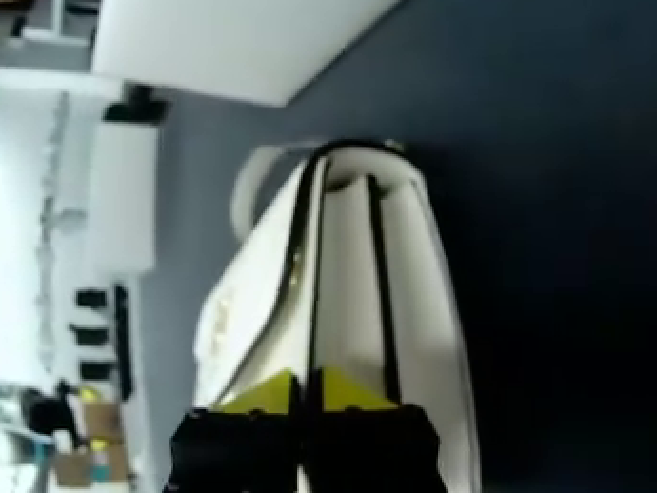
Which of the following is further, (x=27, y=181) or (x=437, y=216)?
(x=27, y=181)

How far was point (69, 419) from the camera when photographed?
60.8 cm

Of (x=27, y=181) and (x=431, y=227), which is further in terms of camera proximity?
(x=27, y=181)

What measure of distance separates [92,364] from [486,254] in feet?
8.816

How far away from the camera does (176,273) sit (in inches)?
23.19

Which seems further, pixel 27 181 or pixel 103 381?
pixel 27 181

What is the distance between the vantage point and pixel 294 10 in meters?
0.191

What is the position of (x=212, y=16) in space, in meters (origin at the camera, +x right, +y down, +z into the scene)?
(-0.061, -0.123, 0.185)

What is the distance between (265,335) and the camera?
0.449ft

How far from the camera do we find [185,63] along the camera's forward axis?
222 millimetres

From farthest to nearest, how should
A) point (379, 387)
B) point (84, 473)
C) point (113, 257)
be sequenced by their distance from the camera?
point (84, 473) → point (113, 257) → point (379, 387)

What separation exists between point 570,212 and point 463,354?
0.196 ft

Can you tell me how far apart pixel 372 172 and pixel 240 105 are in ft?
0.908

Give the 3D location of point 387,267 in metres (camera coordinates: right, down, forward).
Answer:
(0.021, 0.008, 0.145)

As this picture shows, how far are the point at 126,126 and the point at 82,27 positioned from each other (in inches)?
124.20

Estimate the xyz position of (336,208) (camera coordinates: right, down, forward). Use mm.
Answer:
(3, -14, 149)

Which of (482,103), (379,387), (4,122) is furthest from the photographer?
(4,122)

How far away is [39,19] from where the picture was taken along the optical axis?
2428mm

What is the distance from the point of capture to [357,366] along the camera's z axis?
0.413 feet

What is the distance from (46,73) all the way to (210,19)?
142.48 inches

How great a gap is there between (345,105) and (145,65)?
12.8 centimetres

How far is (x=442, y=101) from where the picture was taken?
0.547 ft

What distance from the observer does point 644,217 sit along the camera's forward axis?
96mm
